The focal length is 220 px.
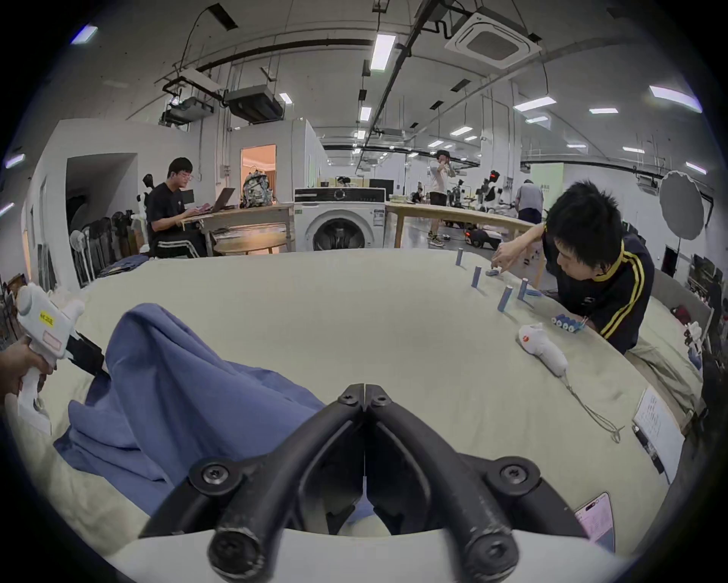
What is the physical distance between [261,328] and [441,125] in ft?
28.386

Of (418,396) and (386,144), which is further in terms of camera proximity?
(386,144)

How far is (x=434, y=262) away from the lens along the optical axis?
790 mm

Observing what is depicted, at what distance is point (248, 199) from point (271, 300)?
1316 millimetres

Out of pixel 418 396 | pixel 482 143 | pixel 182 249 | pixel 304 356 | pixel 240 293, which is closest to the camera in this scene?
pixel 418 396

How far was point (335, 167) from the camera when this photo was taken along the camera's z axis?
267.03 inches

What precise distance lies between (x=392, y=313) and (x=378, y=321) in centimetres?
4.5

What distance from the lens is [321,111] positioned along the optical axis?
562.9 cm

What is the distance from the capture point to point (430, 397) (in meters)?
0.259

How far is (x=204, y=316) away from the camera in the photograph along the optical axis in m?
0.405

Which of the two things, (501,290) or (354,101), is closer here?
(501,290)

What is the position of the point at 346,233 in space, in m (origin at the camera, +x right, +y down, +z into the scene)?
(-0.120, -0.396, 1.441)

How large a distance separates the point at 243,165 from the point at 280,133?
1484mm

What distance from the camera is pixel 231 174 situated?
4.990 meters

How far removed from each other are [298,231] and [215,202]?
29.59 inches

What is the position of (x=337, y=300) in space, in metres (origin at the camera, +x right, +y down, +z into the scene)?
(-0.062, 0.020, 0.500)

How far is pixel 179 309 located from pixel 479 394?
2.186ft

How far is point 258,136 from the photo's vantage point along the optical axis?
15.279 ft

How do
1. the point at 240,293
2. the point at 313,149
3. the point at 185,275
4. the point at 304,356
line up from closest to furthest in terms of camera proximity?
the point at 304,356, the point at 240,293, the point at 185,275, the point at 313,149

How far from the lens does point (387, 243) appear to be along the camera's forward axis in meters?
1.465

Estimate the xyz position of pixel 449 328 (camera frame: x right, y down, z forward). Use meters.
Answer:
(0.172, 0.073, 0.406)

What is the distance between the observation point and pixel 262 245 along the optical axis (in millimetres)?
1555
